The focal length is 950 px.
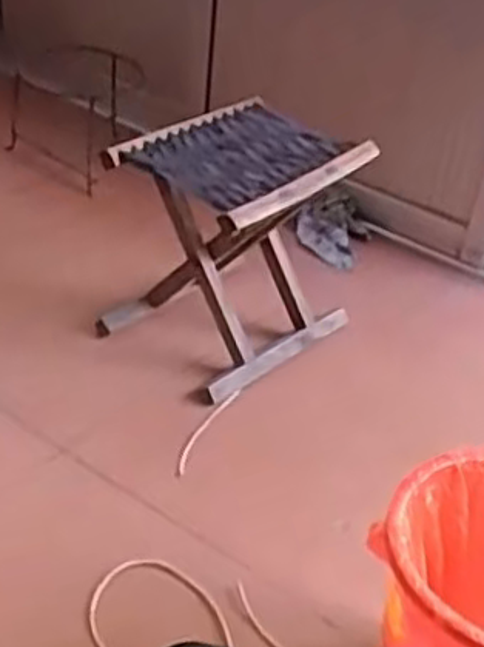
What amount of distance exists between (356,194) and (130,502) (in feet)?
2.739

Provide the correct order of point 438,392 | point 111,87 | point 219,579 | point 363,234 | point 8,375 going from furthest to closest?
point 111,87 > point 363,234 > point 438,392 > point 8,375 > point 219,579

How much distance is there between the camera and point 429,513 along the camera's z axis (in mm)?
908

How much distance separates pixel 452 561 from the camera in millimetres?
933

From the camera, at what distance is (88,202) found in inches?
70.91

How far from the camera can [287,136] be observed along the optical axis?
1393mm

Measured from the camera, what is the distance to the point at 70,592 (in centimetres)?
105.7

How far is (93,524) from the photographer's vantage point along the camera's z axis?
1152 millimetres

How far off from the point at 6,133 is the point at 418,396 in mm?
980

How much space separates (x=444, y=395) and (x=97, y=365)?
0.550 meters

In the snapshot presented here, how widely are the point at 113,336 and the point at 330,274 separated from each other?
0.446 m

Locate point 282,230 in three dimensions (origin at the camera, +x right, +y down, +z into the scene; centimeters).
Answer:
(7.3, -16.7, 172.4)

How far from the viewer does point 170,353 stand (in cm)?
144.2

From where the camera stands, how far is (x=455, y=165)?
5.743ft

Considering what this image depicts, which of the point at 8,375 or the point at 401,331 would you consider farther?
the point at 401,331

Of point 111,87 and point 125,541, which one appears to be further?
point 111,87

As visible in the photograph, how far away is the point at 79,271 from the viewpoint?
1571 mm

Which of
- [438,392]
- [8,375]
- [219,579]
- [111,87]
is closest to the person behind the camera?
[219,579]

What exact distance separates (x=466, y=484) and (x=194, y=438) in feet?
1.505

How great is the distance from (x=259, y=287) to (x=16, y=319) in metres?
0.399

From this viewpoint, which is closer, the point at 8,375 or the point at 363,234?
the point at 8,375

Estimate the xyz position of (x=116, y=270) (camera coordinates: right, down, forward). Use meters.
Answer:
(-0.205, -0.086, 1.554)

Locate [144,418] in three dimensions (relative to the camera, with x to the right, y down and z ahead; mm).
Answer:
(-136, 133, 1319)
